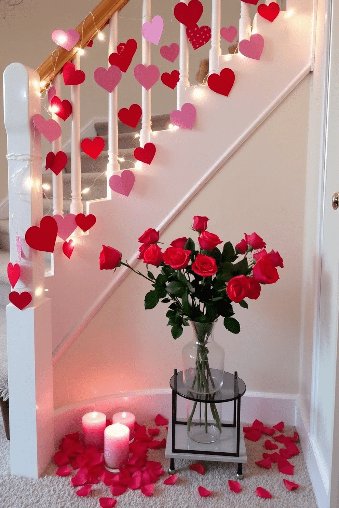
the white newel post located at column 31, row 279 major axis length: 1.19 metres
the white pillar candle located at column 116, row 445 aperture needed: 0.07 metres
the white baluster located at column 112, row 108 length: 0.60 metres
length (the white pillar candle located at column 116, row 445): 0.14 metres
